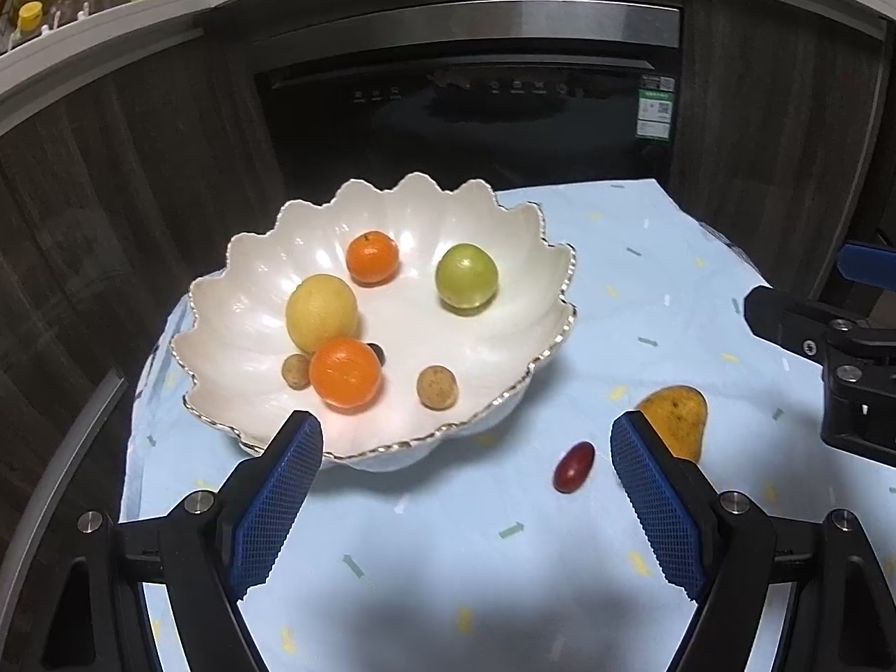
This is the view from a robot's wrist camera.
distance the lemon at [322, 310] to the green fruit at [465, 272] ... 10.4 cm
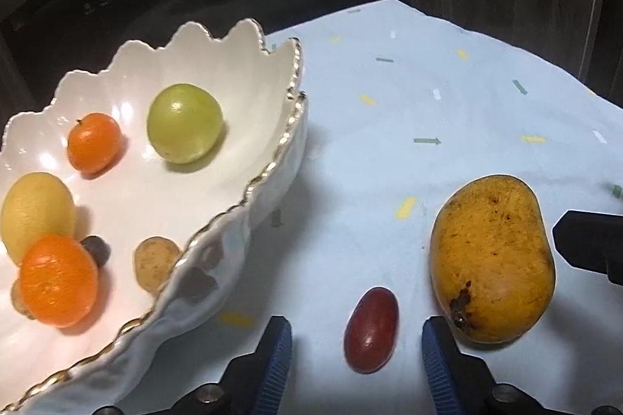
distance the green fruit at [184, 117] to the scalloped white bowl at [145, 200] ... 5.7 cm
